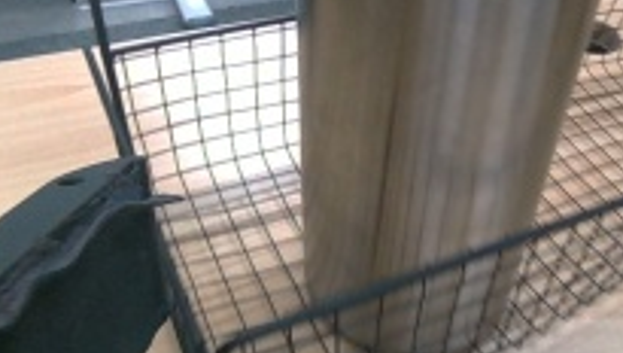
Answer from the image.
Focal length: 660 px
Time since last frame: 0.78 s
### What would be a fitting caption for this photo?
A shiny metal cylinder standing in a dark wire mesh basket.

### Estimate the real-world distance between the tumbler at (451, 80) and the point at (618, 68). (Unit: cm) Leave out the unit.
28.7

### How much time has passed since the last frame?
0.78 s have passed since the last frame.

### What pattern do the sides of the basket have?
They have a grid pattern made of thin crossing wires.

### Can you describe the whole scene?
A shiny metallic cylinder stands inside a dark wire basket on a light wood-look surface. A dark gripper part reaches in from the left, and the picture is somewhat blurry.

